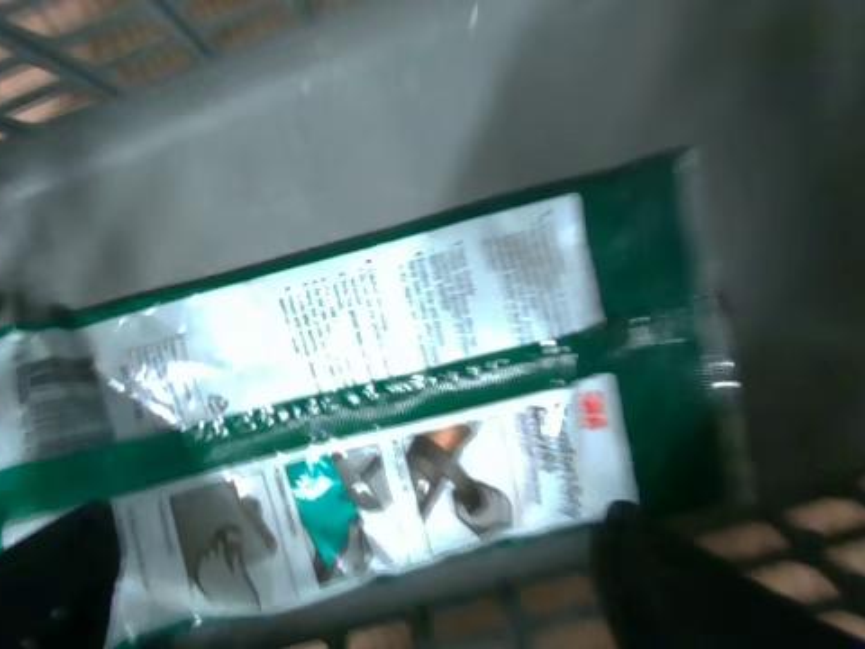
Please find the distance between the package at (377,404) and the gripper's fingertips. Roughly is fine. Around 13 centimetres to the package at (377,404).
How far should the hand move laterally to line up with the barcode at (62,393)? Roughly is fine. About 11 centimetres left.
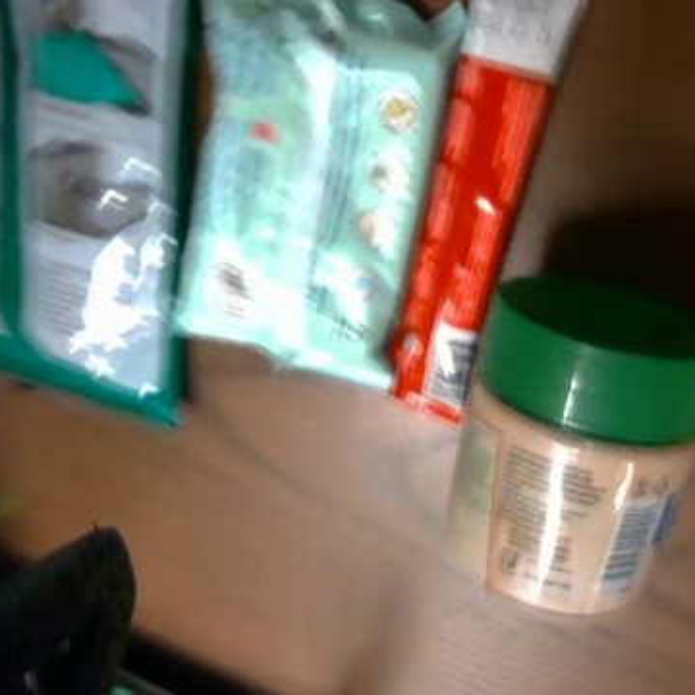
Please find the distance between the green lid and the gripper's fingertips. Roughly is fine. Around 7 centimetres to the green lid.
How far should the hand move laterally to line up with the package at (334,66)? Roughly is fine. About 3 centimetres left.
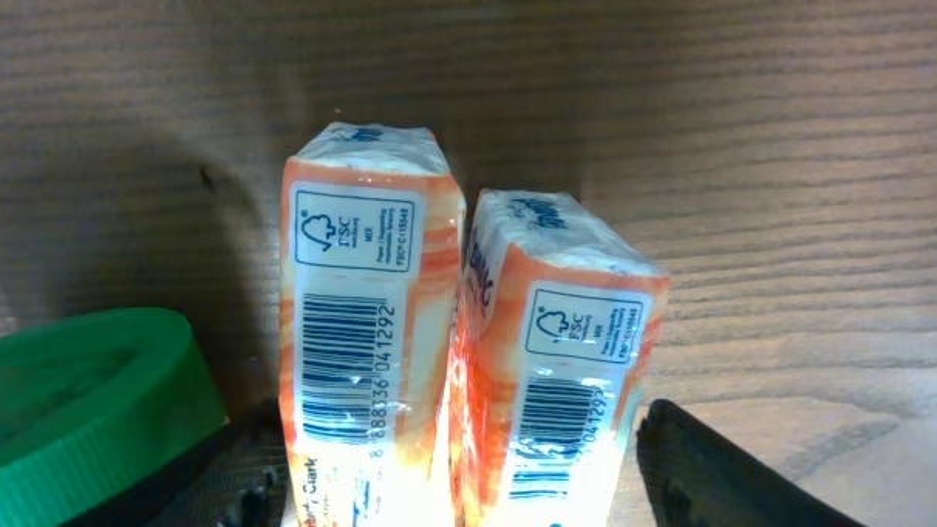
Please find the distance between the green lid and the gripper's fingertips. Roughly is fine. Around 7 centimetres to the green lid.
